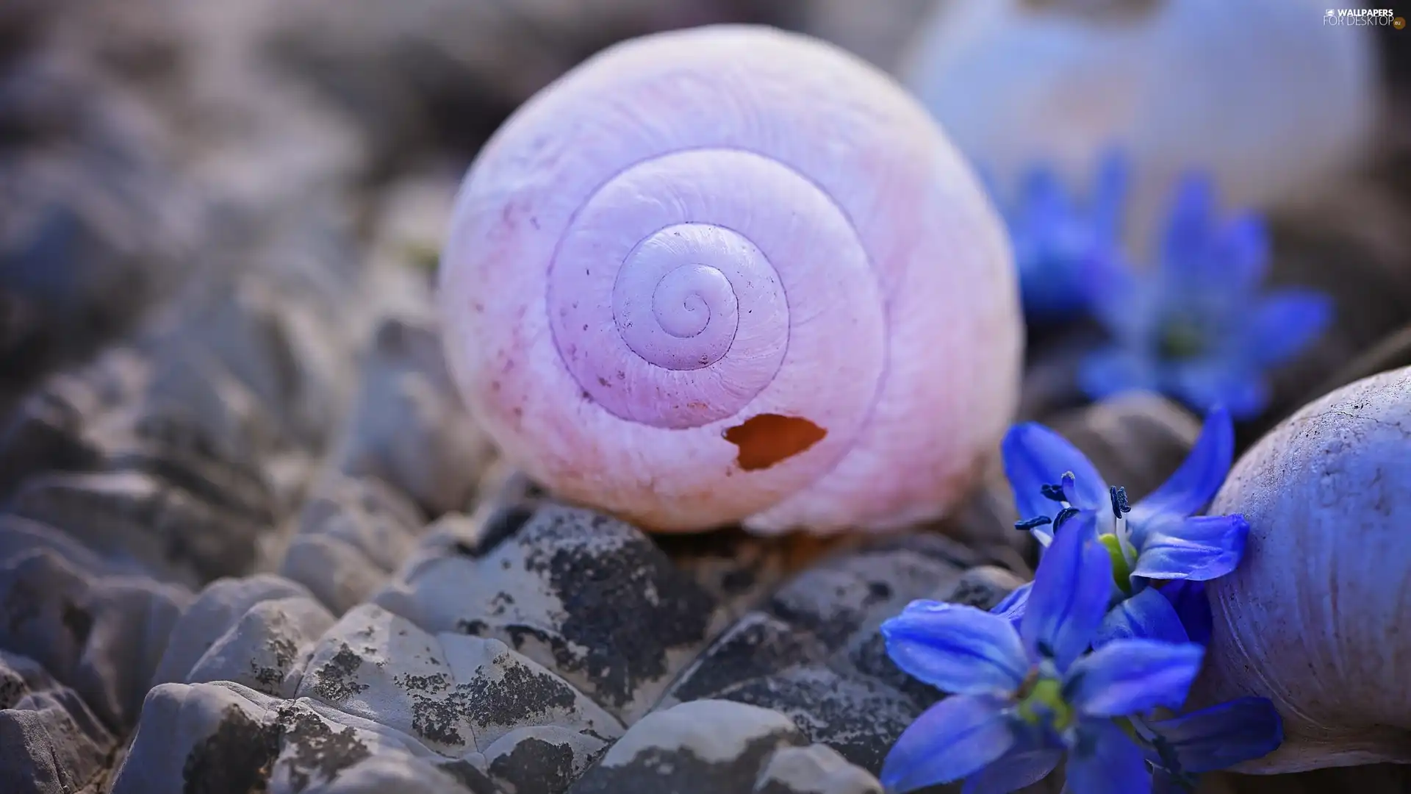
How far does the blue flower petal at (1068, 594) sit from the blue flower at (1035, 683)? I need it in inches.

0.2

Find the depth of the blue flower petal at (1068, 594). I need it in inches.

3.6

Judging from the image, how far is the pink snail shell at (731, 288) from pixel (626, 244)? I need it in inches.

0.3

